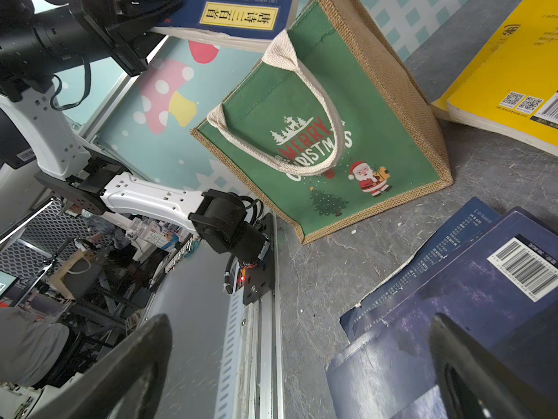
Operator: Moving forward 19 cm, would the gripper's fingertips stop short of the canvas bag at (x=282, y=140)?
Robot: yes
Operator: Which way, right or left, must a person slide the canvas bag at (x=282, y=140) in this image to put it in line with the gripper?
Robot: right
